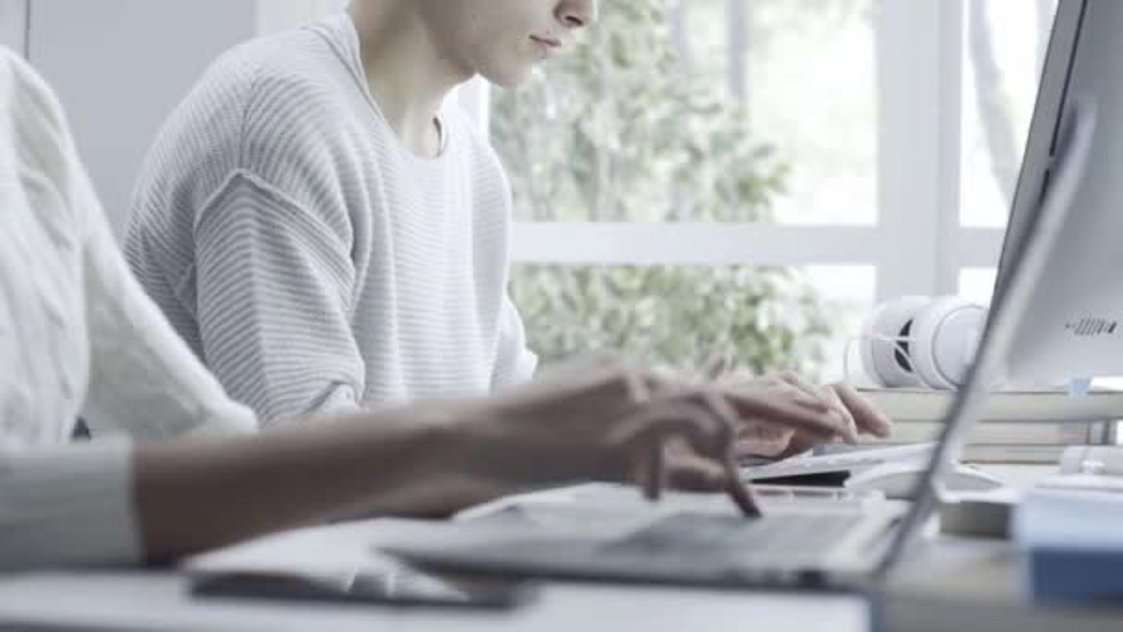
The true length of the headphone ear cup at (946, 340), not its pixel size, is 0.09 m.
The straight-line distance between the white headphones at (922, 340) and the laptop keyboard at (739, 534) is 0.96 m.
The true width of the headphone ear cup at (946, 340) is 0.06 m.
